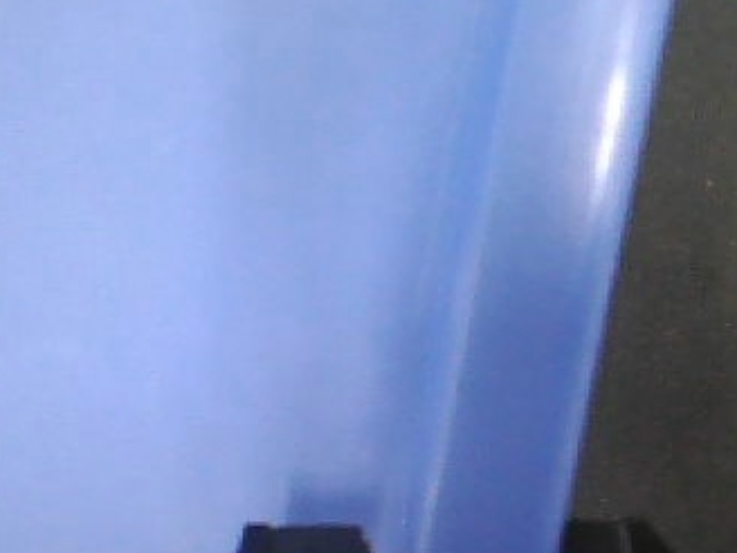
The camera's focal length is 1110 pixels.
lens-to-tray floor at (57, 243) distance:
15 cm.
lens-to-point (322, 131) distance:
14 cm.
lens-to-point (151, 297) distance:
15 cm.
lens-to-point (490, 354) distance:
11 cm.
